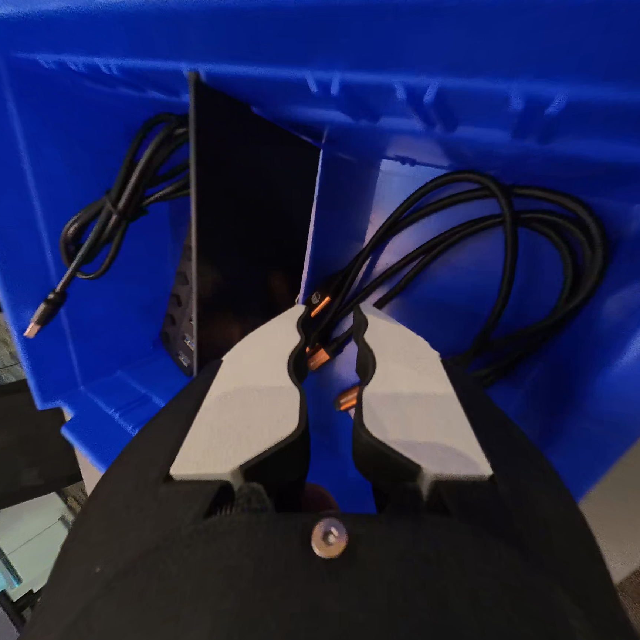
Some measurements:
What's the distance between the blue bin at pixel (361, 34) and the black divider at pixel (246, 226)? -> They're about 3.4 inches apart.
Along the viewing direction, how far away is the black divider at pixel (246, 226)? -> It's roughly 5.1 inches from the lens.
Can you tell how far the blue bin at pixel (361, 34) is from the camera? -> I'd estimate 2.1 inches.
